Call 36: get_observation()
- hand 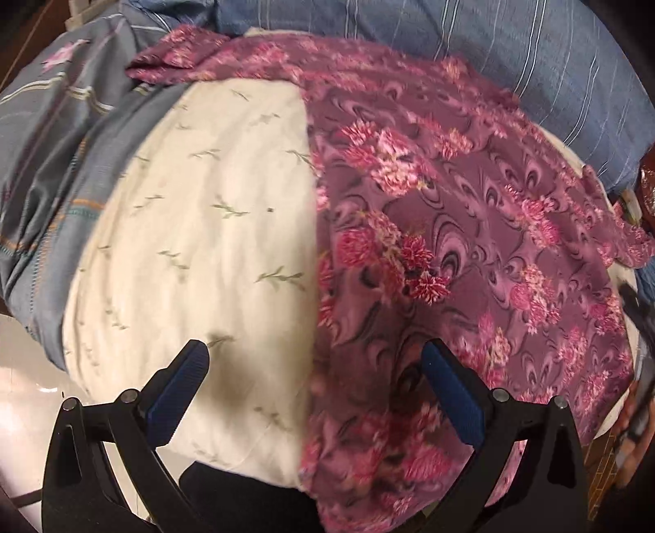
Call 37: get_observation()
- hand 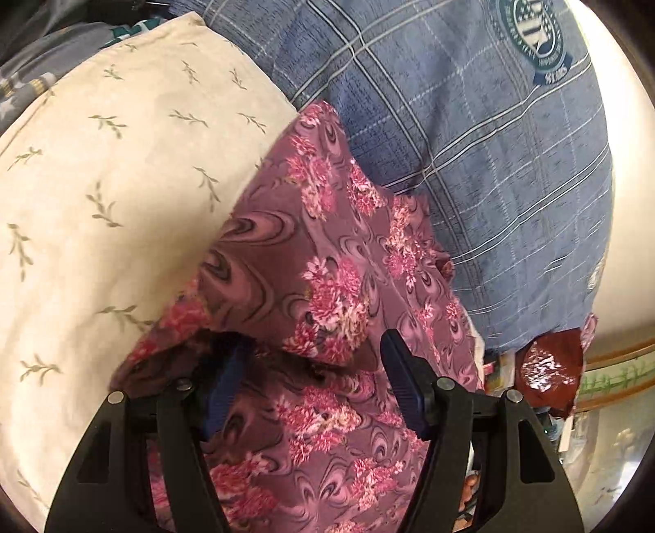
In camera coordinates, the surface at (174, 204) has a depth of 10.4 cm.
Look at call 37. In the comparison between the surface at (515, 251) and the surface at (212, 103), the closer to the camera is the surface at (212, 103).
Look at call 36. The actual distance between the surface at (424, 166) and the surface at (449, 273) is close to 7.1 cm.
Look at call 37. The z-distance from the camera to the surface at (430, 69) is 16.4 cm.
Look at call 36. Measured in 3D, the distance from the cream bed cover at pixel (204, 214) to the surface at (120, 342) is 9.7 cm.
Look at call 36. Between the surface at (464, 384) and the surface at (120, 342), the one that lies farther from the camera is the surface at (120, 342).
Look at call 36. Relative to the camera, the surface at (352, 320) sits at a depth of 11.0 cm.
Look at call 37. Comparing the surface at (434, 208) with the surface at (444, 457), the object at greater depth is the surface at (434, 208).
